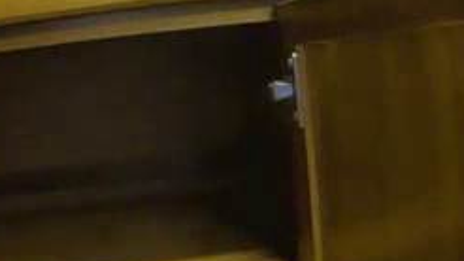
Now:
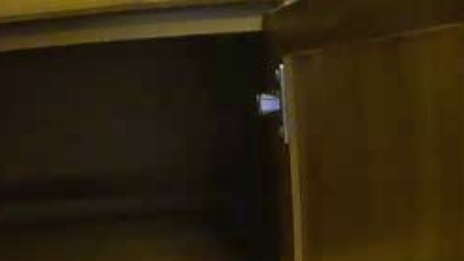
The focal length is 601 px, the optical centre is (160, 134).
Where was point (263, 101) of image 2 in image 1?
[276, 88]
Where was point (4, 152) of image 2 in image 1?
[9, 146]
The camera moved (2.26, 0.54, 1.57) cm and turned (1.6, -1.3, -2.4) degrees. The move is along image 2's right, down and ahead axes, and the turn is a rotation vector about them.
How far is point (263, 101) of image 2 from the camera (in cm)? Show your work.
Match in image 1: (276, 88)
Lens distortion: too large to triangulate
Depth: about 40.1 cm
